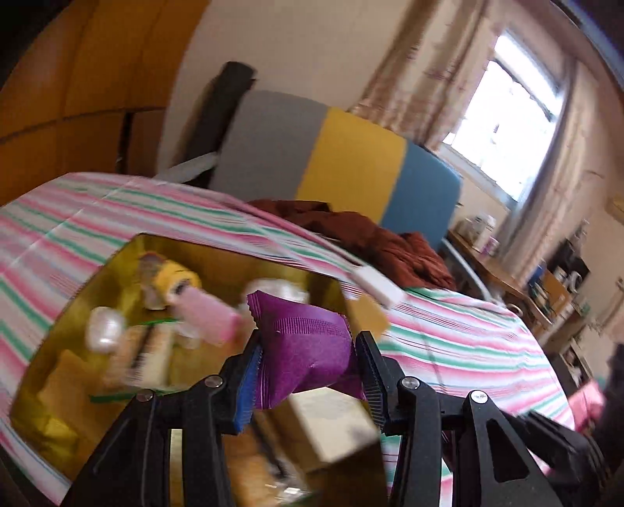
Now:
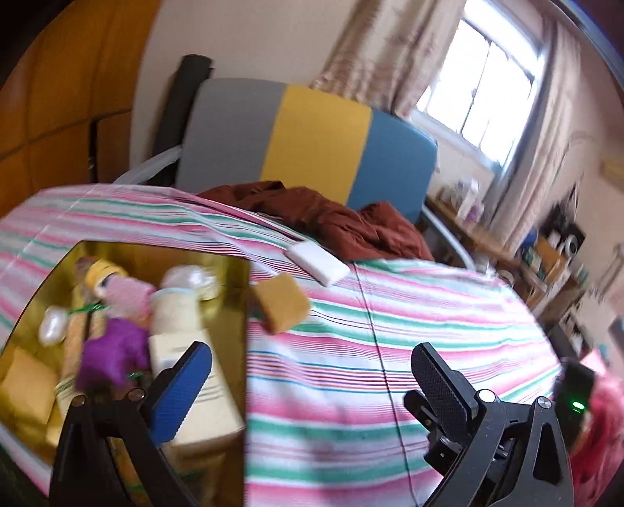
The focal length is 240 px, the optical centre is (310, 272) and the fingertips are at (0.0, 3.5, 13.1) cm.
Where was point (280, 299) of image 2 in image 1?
[368, 319]
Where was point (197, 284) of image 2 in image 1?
[289, 299]
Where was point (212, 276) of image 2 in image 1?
[304, 291]
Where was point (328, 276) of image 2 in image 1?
[391, 300]
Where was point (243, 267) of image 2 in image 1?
[327, 286]
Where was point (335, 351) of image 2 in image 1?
[408, 367]
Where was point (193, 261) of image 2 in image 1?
[274, 274]
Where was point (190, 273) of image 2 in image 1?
[281, 288]
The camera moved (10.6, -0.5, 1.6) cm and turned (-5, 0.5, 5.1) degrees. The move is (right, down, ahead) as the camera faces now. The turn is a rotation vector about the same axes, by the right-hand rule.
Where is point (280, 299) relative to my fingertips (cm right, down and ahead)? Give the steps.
Same point in image 1: (368, 319)
Lens distortion: small
Without the rotation = (368, 319) rotated by (5, -0.5, -5.1) degrees = (368, 292)
Parallax in x = 368 - 280 = 88 px
Pixels from centre = 368 - 310 = 58 px
Depth = (focal length * move right - pixels from centre * move ahead) / parallax = (240 * 10.6 - 58 * 1.6) / 88 = (2544 - 92.8) / 88 = 2451.2 / 88 = 27.9 cm
Right of the camera = (x - centre x) * depth / focal length = (280 - 310) * 27.9 / 240 = -3.5 cm
Down from the camera = (y - centre y) * depth / focal length = (299 - 272) * 27.9 / 240 = 3.1 cm
Offset = (right, down, depth) - fingertips = (-3.5, 3.1, 27.9) - (0.0, 3.5, 13.1) = (-3.5, -0.4, 14.8) cm
Between the fingers? no
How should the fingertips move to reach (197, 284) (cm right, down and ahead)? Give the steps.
Same point in image 1: (289, 299)
Lens distortion: too large to triangulate
Depth by eye ~ 25.9 cm
Right of the camera ~ -13.2 cm
Down from the camera ~ 1.4 cm
Offset = (right, down, depth) - fingertips = (-13.2, 1.4, 25.9) - (0.0, 3.5, 13.1) = (-13.2, -2.1, 12.8) cm
Between the fingers? no
